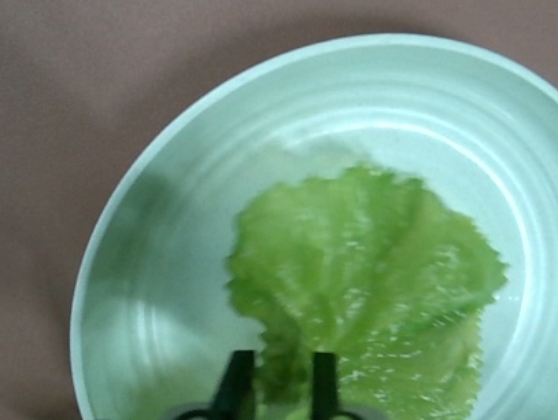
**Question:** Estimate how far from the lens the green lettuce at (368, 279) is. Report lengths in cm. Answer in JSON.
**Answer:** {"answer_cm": 15.5}

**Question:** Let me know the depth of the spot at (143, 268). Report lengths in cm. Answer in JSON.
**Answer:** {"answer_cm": 17.2}

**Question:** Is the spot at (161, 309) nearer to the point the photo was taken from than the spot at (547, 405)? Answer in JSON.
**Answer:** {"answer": true}

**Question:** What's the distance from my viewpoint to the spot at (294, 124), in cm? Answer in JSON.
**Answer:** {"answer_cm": 17.1}

